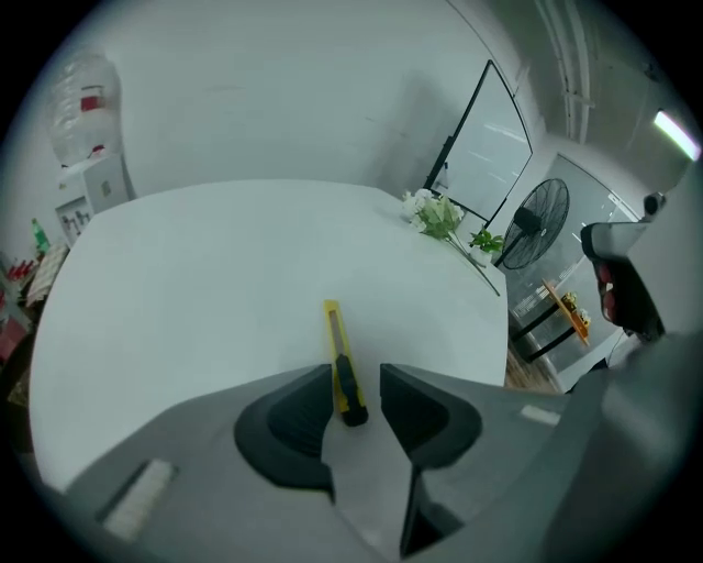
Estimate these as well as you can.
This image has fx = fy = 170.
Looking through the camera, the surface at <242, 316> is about 11.9 centimeters away.
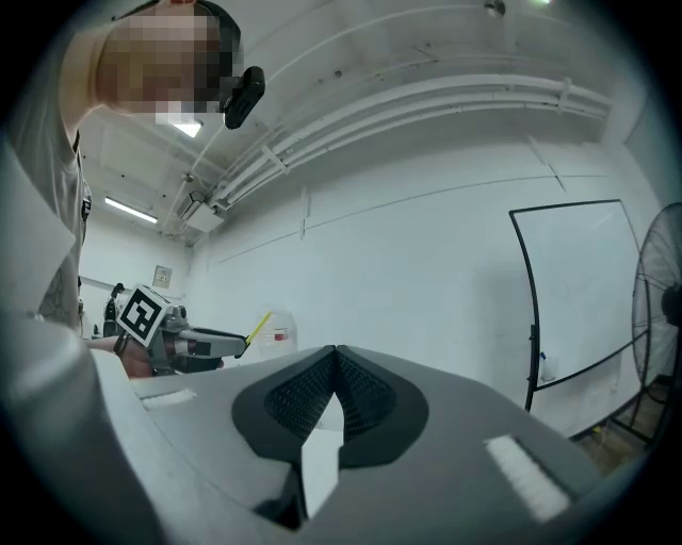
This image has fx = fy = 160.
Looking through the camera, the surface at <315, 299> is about 132.8 centimeters away.
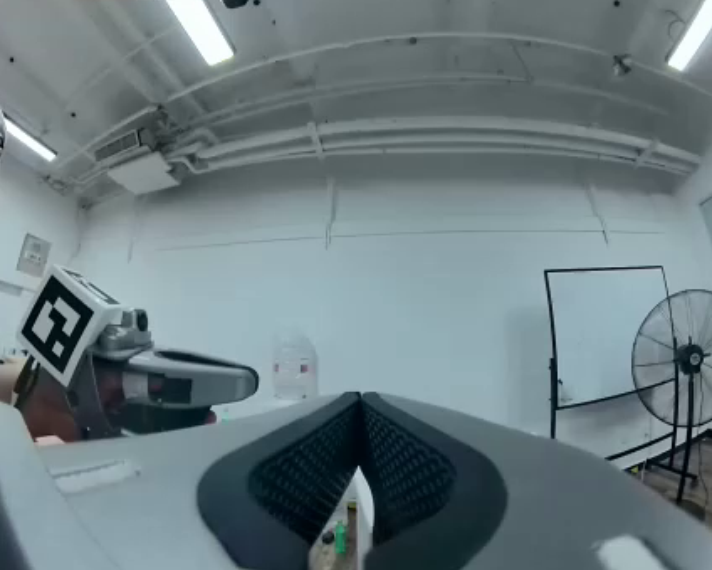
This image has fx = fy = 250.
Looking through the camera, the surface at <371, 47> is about 172.2 centimeters away.
